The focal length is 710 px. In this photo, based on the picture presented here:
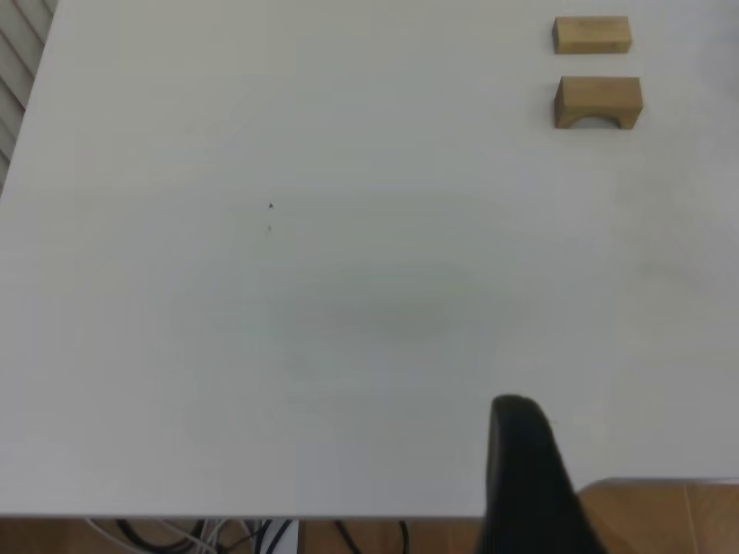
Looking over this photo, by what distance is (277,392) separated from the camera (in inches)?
19.90

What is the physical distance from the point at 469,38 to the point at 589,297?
0.885ft

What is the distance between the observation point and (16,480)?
488mm

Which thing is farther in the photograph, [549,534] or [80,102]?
[80,102]

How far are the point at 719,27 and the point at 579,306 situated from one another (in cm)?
31.0

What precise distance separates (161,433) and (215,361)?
6.1cm

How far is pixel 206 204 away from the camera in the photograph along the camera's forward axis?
0.579 m

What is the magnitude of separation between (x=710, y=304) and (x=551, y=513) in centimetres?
48.5

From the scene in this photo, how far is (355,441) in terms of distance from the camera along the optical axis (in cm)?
48.8

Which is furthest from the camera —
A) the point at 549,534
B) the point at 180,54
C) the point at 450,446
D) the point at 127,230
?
the point at 180,54

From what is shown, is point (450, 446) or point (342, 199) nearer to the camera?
point (450, 446)

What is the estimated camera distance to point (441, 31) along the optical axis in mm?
648

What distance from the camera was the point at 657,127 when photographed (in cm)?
58.9

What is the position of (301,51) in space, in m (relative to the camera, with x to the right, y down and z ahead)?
(-0.068, -0.213, 0.647)

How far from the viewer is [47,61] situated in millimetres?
656

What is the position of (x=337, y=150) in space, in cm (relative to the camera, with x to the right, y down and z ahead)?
(-3.3, -11.4, 59.6)

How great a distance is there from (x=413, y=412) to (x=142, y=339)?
8.23 inches

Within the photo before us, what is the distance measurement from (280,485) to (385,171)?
26.3cm

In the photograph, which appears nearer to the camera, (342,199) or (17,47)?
(342,199)

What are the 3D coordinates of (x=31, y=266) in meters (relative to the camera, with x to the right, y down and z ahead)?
(-0.272, -0.015, 0.562)

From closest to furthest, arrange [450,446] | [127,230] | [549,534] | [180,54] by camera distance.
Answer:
[549,534] → [450,446] → [127,230] → [180,54]

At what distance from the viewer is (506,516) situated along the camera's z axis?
0.087 metres

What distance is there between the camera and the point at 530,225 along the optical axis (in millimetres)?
555
